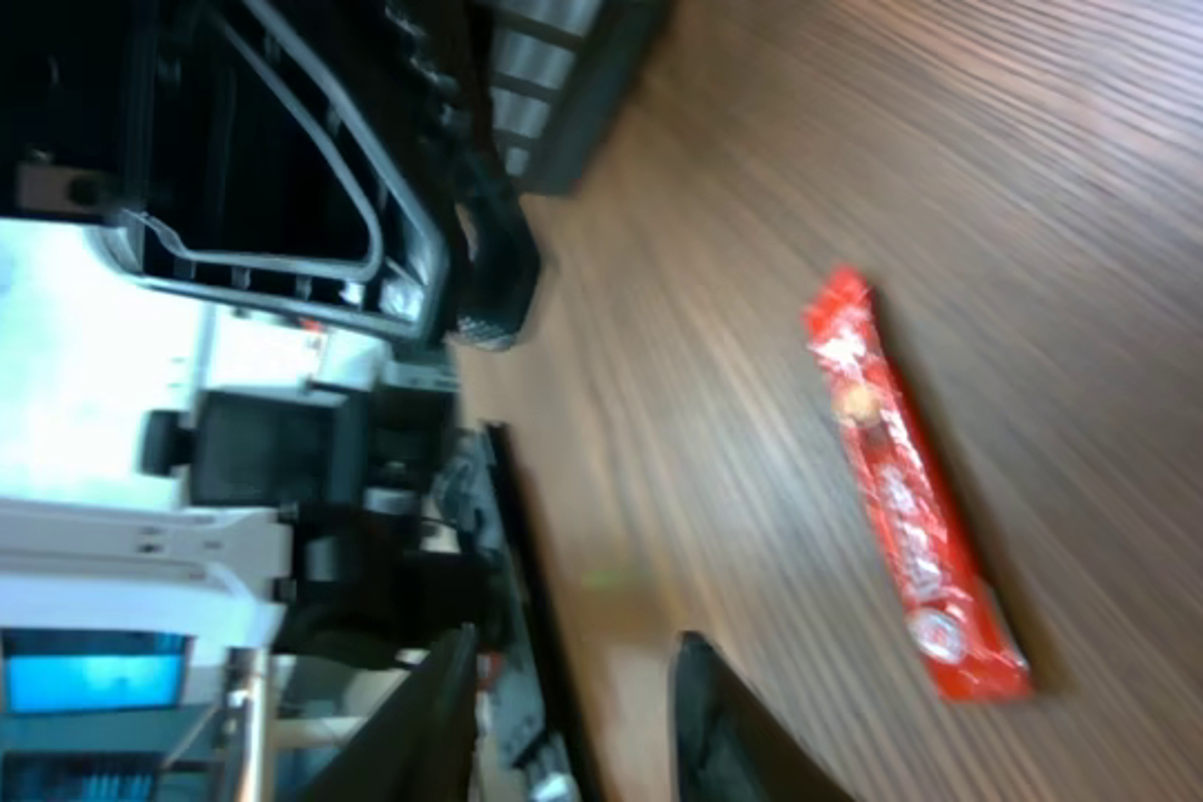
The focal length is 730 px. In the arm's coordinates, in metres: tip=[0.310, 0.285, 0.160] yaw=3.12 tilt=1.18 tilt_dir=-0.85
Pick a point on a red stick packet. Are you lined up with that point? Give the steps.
Red stick packet: at (974, 660)
Spot straight below the gripper: (1168, 654)
Error right in the image: about -0.045 m
Error up in the image: about -0.003 m
Image right, in the arm's axes = (cos(yaw), sin(yaw)) = (cos(3.12), sin(3.12)) = (-1.000, 0.022)
Image up, in the arm's axes = (-sin(yaw), cos(yaw)) = (-0.022, -1.000)
Move = error right * image right + error up * image up = -0.045 * (-1.000, 0.022) + (-0.003) * (-0.022, -1.000) = (0.045, 0.002) m
Goal = tip + move = (0.310, 0.285) + (0.045, 0.002) = (0.355, 0.287) m
Length of the move = sqrt(0.045^2 + 0.002^2) = 0.045 m
Lined up (within 0.02 m)? 0.045 >= 0.02, so no
